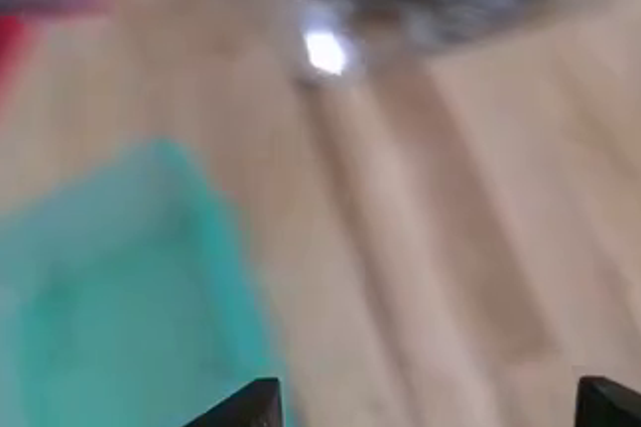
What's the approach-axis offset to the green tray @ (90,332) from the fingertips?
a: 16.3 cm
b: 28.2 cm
b

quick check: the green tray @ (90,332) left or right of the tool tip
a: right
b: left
b

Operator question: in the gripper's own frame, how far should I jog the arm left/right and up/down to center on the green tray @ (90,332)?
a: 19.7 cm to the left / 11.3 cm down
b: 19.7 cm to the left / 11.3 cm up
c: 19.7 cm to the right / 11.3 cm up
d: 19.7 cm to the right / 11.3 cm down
a

